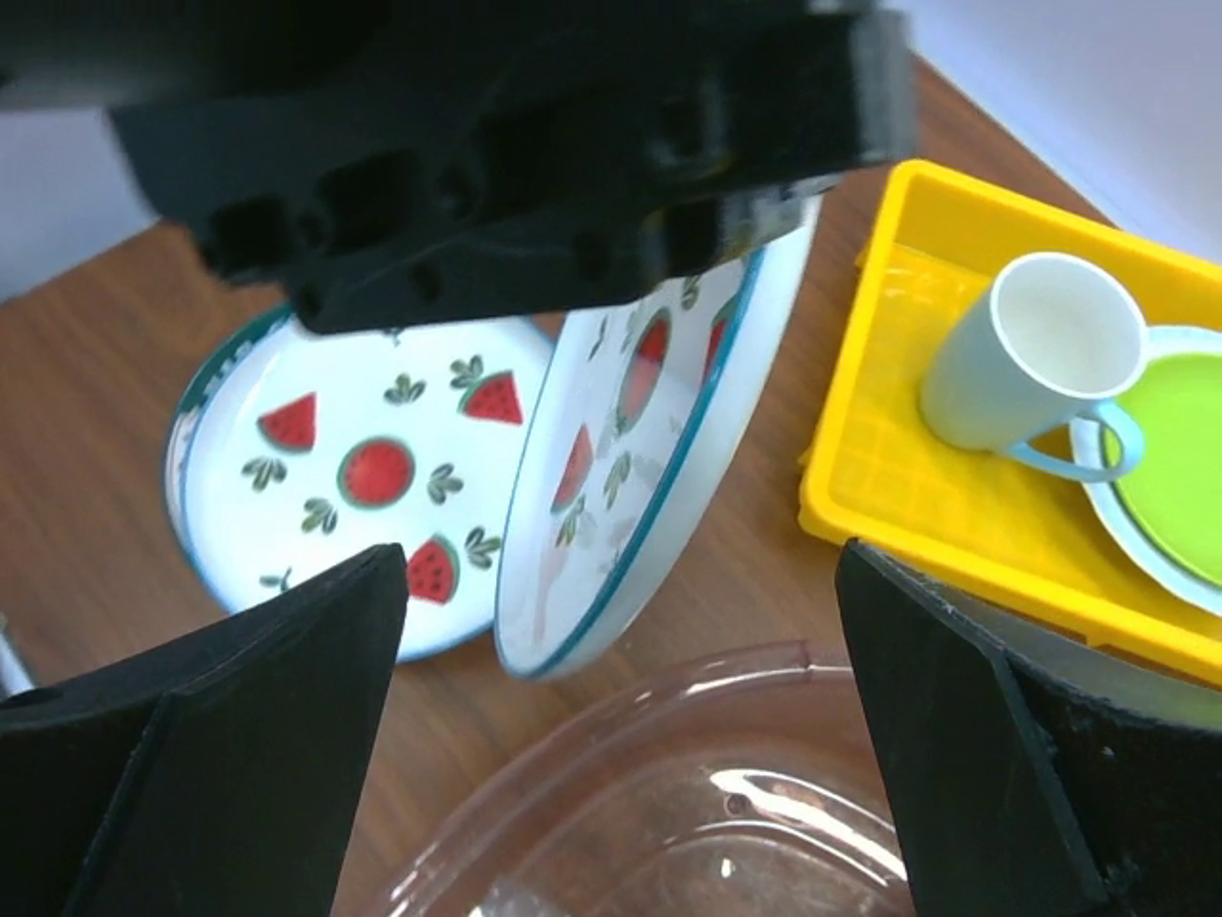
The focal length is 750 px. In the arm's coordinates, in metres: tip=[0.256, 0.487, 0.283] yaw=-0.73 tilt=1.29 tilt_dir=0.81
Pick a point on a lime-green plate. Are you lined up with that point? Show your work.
Lime-green plate: pixel (1173, 491)
Where the gripper would land if lowered vertically: (618, 560)
Offset right in the image ~ 0.334 m
Offset up in the image ~ 0.115 m
Image right, in the arm's axes = (cos(yaw), sin(yaw)) = (cos(-0.73), sin(-0.73)) = (0.745, -0.667)
Image up, in the arm's axes = (-sin(yaw), cos(yaw)) = (0.667, 0.745)
Move = offset right * image right + offset up * image up = 0.334 * (0.745, -0.667) + 0.115 * (0.667, 0.745) = (0.326, -0.137) m
Goal = tip + move = (0.256, 0.487) + (0.326, -0.137) = (0.582, 0.350) m
Length of the move = sqrt(0.326**2 + (-0.137)**2) = 0.354 m
Lined up (within 0.02 m)? 0.354 >= 0.02, so no
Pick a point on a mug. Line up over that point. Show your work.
Mug: pixel (1051, 342)
Where the gripper would land if lowered vertically: (618, 560)
Offset right in the image ~ 0.249 m
Offset up in the image ~ 0.181 m
Image right, in the arm's axes = (cos(yaw), sin(yaw)) = (cos(-0.73), sin(-0.73)) = (0.745, -0.667)
Image up, in the arm's axes = (-sin(yaw), cos(yaw)) = (0.667, 0.745)
Move = offset right * image right + offset up * image up = 0.249 * (0.745, -0.667) + 0.181 * (0.667, 0.745) = (0.306, -0.031) m
Goal = tip + move = (0.256, 0.487) + (0.306, -0.031) = (0.562, 0.456) m
Length of the move = sqrt(0.306**2 + (-0.031)**2) = 0.308 m
Already lined up (within 0.02 m)? 0.308 >= 0.02, so no
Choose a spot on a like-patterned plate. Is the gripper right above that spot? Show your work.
Like-patterned plate: pixel (316, 449)
Where the gripper would land if lowered vertically: (618, 560)
Offset right in the image ~ -0.140 m
Offset up in the image ~ 0.122 m
Image right, in the arm's axes = (cos(yaw), sin(yaw)) = (cos(-0.73), sin(-0.73)) = (0.745, -0.667)
Image up, in the arm's axes = (-sin(yaw), cos(yaw)) = (0.667, 0.745)
Move = offset right * image right + offset up * image up = -0.140 * (0.745, -0.667) + 0.122 * (0.667, 0.745) = (-0.023, 0.184) m
Goal = tip + move = (0.256, 0.487) + (-0.023, 0.184) = (0.233, 0.671) m
Length of the move = sqrt((-0.023)**2 + 0.184**2) = 0.185 m
Lined up (within 0.02 m)? 0.185 >= 0.02, so no
